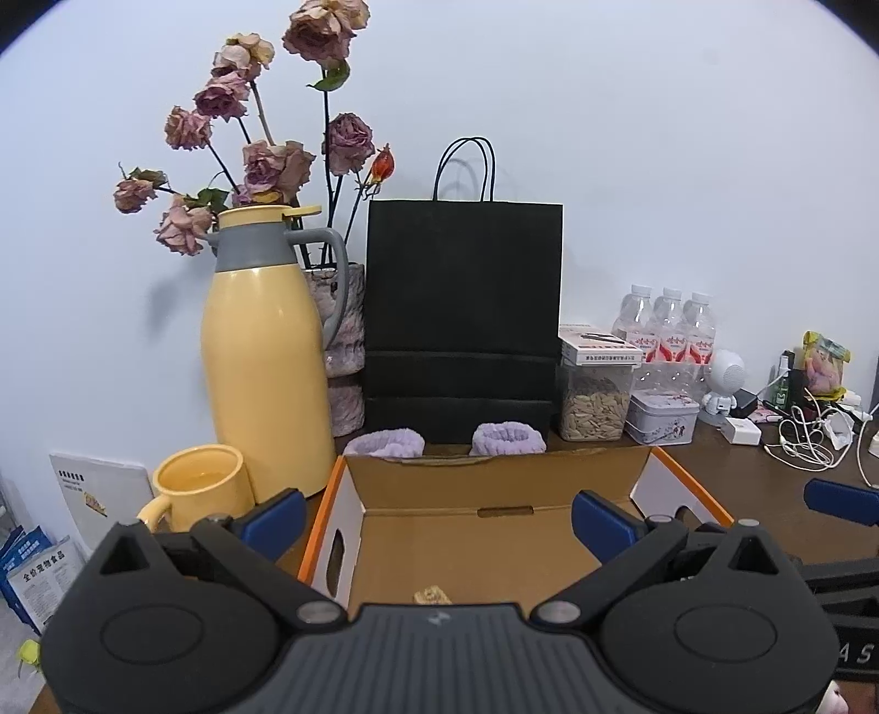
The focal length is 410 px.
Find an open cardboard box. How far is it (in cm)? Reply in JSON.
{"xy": [494, 478], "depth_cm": 39.6}
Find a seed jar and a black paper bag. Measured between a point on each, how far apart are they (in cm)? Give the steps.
Seed jar: at (596, 403), depth ≈ 54.4 cm
Black paper bag: at (461, 324), depth ≈ 52.4 cm
Gap across the image ≈ 21.7 cm
Depth gap = 54.4 − 52.4 = 2.0 cm
Straight-line distance = √(gap across the image² + depth gap²) = √(21.7² + 2.0²) = 21.8 cm
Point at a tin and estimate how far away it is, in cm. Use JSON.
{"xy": [662, 418], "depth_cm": 53.3}
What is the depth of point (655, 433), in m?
0.54
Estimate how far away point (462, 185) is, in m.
0.56
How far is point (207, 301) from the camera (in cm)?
36.2
